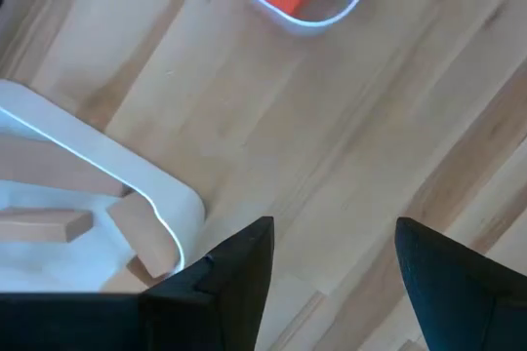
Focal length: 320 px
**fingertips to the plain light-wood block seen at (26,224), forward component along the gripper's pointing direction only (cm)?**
9.5 centimeters.

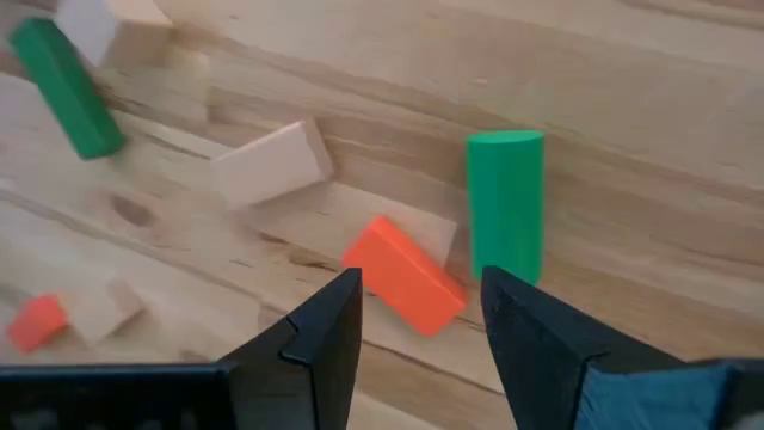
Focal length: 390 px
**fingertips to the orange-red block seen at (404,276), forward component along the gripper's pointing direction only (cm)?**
7.0 centimeters.

